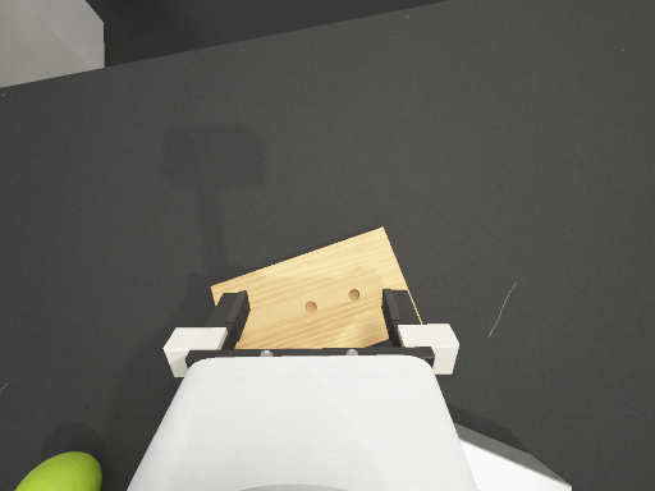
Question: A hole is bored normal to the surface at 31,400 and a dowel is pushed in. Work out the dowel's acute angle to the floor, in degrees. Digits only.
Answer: 90

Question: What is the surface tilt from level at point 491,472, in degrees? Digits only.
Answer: 0

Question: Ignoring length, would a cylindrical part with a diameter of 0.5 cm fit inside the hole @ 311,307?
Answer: yes

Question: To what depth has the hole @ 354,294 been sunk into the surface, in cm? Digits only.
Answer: 0.6

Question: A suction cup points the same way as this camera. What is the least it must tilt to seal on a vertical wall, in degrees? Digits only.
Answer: 77

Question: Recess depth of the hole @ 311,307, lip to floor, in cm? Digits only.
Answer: 0.5

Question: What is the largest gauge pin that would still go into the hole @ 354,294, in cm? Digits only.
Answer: 0.8

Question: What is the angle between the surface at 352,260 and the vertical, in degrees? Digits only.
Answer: 90

